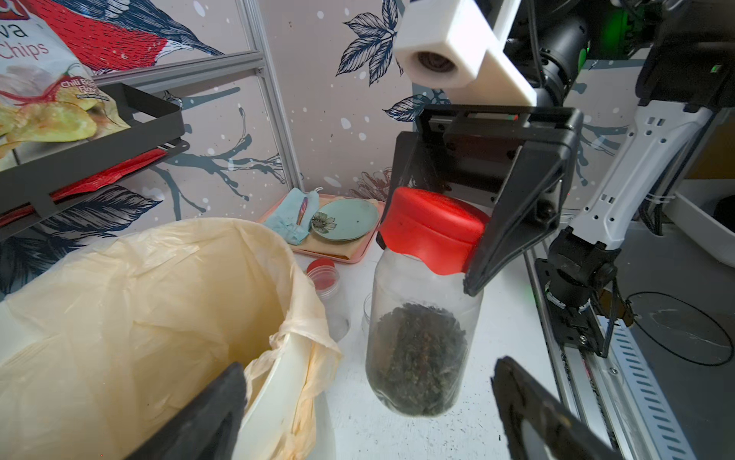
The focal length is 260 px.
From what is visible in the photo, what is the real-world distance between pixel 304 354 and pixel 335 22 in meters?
0.719

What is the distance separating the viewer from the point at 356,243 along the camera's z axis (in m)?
0.682

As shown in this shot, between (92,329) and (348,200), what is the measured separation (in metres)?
0.641

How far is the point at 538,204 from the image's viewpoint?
5.98 inches

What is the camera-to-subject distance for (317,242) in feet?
2.279

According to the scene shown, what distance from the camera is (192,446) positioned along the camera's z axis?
0.066m

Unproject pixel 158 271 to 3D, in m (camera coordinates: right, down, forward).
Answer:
(-0.227, 0.048, 0.283)

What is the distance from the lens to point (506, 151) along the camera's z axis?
15.0 centimetres

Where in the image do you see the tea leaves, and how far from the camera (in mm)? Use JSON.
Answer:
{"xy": [417, 358], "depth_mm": 158}

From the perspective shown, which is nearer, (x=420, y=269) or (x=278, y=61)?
(x=420, y=269)

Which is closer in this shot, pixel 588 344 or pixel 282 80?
pixel 588 344

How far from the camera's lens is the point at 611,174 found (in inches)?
14.76

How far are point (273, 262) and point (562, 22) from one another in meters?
0.289

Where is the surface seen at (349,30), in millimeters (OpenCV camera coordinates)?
(-41, -453, 642)

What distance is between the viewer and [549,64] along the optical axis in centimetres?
17.0

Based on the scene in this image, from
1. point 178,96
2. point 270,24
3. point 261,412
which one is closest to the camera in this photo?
point 261,412

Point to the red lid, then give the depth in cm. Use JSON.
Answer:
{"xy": [432, 226], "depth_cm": 13.7}

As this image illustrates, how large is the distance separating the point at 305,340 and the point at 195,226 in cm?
19.1

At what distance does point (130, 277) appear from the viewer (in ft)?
0.882
